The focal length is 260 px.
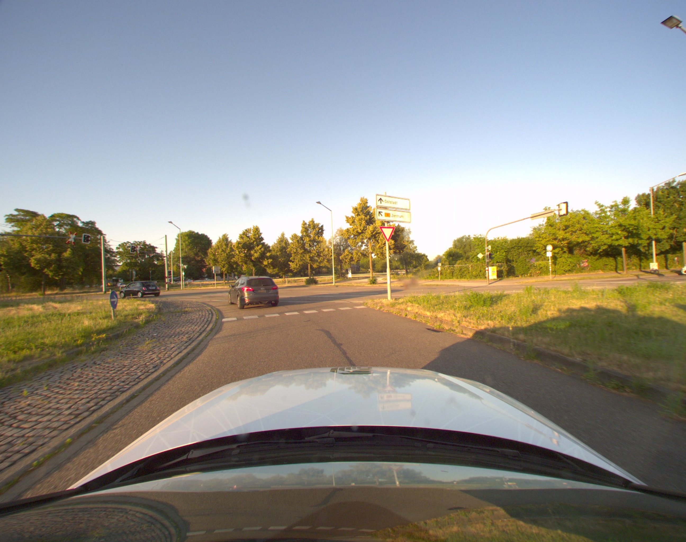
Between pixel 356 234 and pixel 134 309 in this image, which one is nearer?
pixel 134 309

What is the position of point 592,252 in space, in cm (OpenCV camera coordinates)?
(3170, -220, 3329)

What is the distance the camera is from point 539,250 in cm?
3075

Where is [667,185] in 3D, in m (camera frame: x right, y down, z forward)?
(36.59, -9.42, 29.38)

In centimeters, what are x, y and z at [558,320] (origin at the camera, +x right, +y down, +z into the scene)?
(473, 113, 577)

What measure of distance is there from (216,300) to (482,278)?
27858 mm

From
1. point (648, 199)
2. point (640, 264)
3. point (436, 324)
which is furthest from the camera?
point (640, 264)

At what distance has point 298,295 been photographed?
64.5 feet

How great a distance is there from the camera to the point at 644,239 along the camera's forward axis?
26.3 metres

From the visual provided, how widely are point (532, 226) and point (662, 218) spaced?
35.4 feet

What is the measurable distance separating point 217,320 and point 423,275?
3578 cm

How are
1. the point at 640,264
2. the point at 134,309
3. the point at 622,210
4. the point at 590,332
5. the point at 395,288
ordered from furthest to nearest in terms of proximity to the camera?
the point at 640,264
the point at 622,210
the point at 395,288
the point at 134,309
the point at 590,332

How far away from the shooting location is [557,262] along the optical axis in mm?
30848

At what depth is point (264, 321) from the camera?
8.47 meters

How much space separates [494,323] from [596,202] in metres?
33.0

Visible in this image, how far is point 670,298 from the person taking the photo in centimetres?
814

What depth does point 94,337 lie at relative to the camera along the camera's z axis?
5.91 meters

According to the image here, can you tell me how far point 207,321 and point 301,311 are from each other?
3333 mm

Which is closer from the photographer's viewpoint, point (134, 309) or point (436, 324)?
point (436, 324)

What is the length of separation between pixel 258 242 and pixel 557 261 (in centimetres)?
4105

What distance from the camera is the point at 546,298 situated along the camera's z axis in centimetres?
921

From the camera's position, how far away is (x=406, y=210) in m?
12.4
